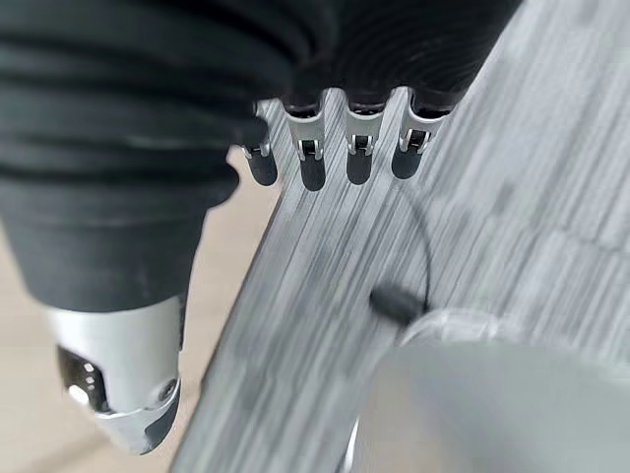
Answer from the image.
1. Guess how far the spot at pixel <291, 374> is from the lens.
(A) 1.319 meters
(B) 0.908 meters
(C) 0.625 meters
(C) 0.625 meters
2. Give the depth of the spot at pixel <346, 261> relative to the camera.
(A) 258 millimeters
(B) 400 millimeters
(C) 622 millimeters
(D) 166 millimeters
(C) 622 millimeters
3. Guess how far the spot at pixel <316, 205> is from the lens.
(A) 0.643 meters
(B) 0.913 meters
(A) 0.643 meters
